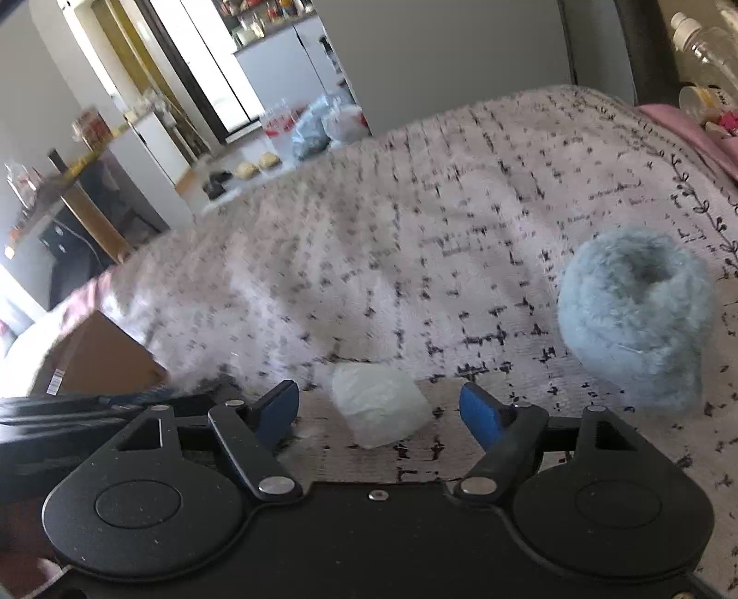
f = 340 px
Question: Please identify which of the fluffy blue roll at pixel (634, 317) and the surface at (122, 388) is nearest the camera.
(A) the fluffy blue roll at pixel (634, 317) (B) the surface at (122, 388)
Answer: A

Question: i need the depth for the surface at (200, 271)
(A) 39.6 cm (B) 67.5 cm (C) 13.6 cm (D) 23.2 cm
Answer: A

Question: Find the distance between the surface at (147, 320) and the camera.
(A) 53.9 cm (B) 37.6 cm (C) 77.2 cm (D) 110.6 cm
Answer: B

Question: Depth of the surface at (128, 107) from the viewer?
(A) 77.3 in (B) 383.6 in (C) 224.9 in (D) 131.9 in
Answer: A

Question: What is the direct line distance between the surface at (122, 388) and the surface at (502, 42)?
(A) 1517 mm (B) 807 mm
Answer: A

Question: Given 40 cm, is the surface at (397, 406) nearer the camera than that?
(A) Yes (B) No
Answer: A

